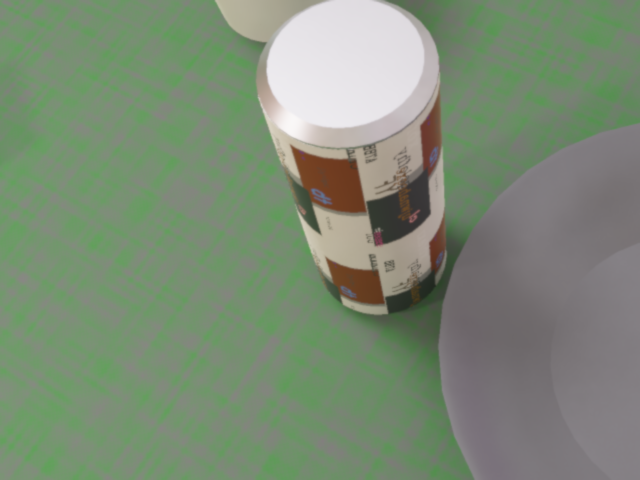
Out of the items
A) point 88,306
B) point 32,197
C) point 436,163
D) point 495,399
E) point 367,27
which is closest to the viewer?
point 367,27

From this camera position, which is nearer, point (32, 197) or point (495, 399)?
point (495, 399)

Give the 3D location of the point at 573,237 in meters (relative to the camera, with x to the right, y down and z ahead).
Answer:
(0.100, -0.001, 0.363)

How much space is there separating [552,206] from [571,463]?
0.324ft

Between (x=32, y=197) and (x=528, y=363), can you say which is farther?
(x=32, y=197)

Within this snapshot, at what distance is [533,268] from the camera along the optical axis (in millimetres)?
358

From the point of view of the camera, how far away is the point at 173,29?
1.480 feet

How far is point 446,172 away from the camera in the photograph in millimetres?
395

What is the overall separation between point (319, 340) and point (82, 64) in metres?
0.188

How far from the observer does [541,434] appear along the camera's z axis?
332 millimetres

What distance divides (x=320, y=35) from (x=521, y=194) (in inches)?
5.04

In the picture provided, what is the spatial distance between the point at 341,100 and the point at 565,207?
142 mm

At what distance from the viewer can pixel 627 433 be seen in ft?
1.092

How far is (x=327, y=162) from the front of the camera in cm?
26.3

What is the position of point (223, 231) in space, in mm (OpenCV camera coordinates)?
(-42, -4, 397)

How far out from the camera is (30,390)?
377 millimetres

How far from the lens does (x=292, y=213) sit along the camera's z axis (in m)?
0.397

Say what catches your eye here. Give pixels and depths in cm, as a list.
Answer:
- can (361, 147): 25.5 cm
